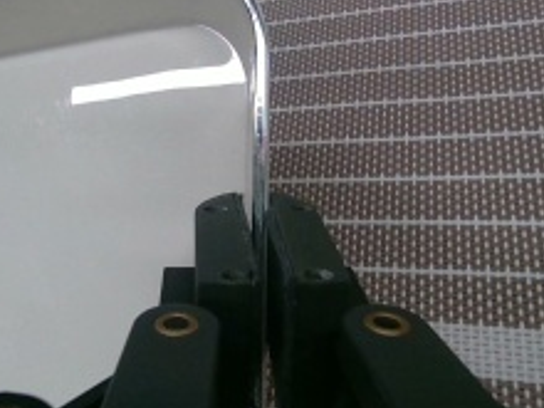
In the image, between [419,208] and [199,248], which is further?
[419,208]

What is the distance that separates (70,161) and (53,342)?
0.163 feet

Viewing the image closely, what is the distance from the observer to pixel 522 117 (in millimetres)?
142

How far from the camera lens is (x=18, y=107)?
0.156 m

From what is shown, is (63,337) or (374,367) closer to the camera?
(374,367)

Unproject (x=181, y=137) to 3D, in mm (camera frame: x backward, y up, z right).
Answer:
(-134, 17, -23)

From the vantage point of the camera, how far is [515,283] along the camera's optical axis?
122 mm

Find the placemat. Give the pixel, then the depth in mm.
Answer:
(522,122), 141 mm

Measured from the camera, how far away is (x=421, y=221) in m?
0.134

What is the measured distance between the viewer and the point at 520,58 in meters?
0.150

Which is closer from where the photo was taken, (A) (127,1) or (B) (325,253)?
(B) (325,253)

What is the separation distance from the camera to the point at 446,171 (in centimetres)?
13.9

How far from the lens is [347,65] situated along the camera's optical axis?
0.538ft

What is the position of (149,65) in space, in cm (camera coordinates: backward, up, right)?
(-14.9, 3.9, -3.5)

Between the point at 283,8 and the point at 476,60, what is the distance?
65 mm

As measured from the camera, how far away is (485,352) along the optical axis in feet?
0.383

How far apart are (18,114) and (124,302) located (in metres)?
0.075
